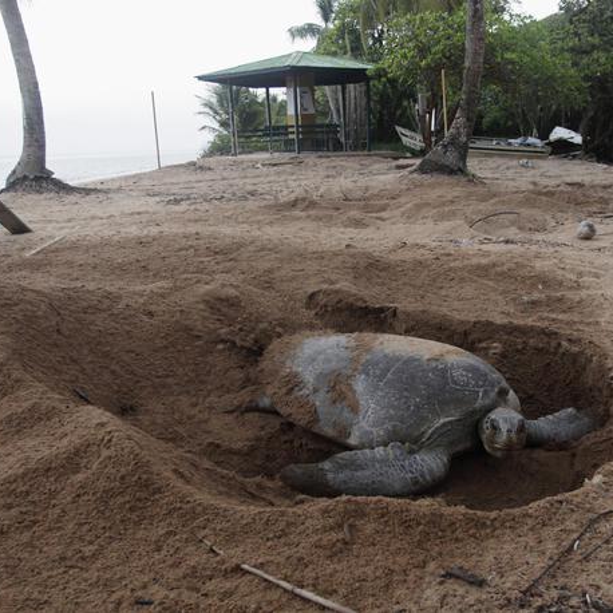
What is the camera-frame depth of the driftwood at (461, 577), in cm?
144.2
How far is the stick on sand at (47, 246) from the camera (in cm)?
459.8
